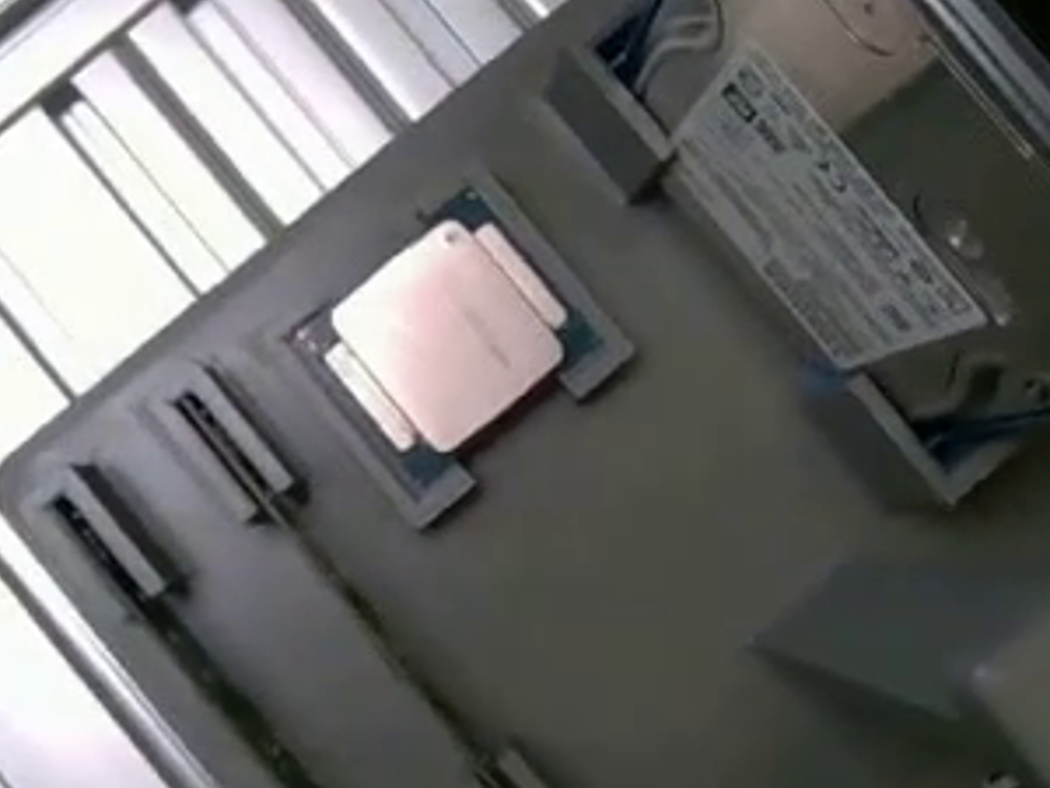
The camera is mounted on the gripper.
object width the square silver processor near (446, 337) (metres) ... 0.050
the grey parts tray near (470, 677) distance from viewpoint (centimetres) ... 32.1
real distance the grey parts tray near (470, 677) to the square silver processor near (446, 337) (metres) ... 0.079
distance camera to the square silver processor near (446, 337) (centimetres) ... 31.1
